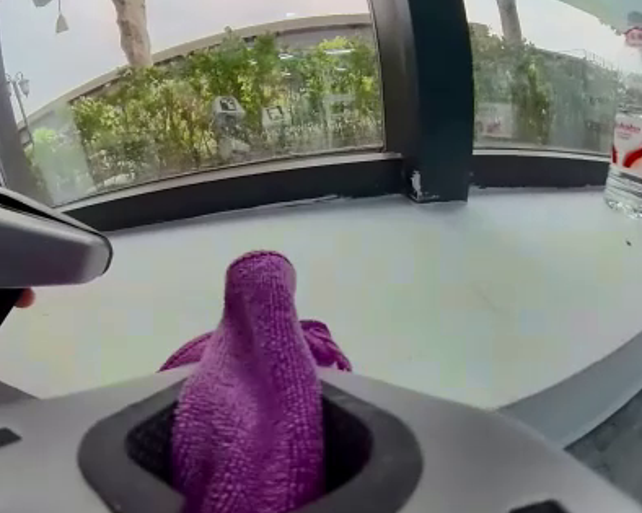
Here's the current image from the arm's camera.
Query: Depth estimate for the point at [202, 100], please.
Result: Its depth is about 32.7 cm.
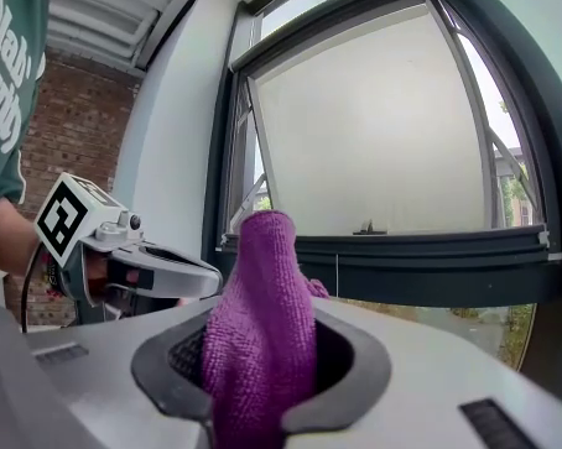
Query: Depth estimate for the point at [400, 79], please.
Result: Its depth is about 43.1 cm.
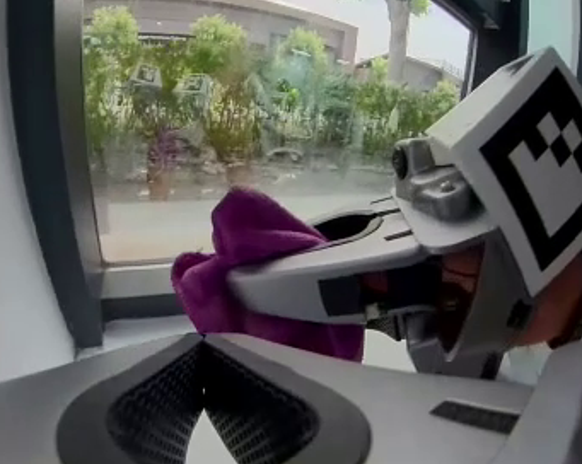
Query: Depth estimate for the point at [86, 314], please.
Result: Its depth is about 25.9 cm.
